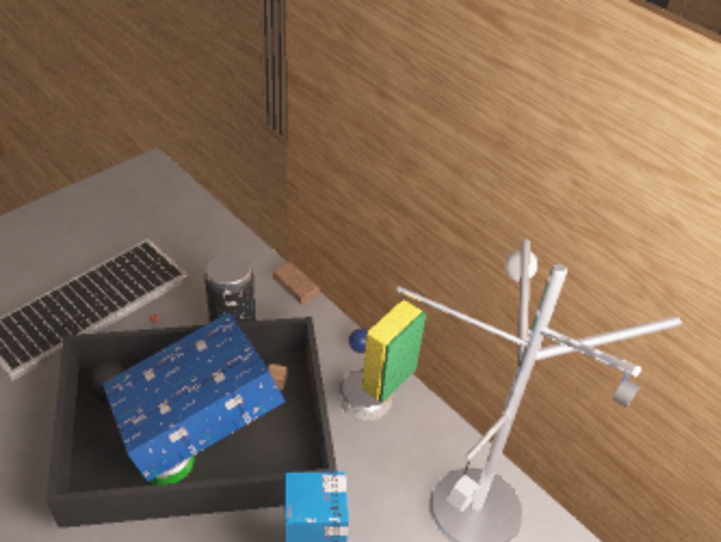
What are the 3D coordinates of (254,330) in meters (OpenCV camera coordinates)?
(-0.174, 0.099, 1.314)

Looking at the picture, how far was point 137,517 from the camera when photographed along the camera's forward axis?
3.670ft

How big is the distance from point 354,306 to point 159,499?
1112 mm

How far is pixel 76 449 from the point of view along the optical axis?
119.9 cm

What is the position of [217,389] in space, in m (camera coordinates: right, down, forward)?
(-0.201, 0.166, 1.119)

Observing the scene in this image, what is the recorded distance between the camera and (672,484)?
1528 mm

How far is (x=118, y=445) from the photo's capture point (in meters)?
1.209

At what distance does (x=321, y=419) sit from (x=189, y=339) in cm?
23.9

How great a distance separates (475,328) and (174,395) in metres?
0.830

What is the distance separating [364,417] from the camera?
1266 mm

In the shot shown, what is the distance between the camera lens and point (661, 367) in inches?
56.13

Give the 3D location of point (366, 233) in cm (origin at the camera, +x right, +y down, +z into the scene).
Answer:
(1.3, -8.6, 194.9)

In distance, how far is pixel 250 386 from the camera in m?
1.113

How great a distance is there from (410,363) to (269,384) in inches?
9.63

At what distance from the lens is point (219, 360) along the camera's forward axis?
116.7 centimetres

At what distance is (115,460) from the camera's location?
1.190 metres
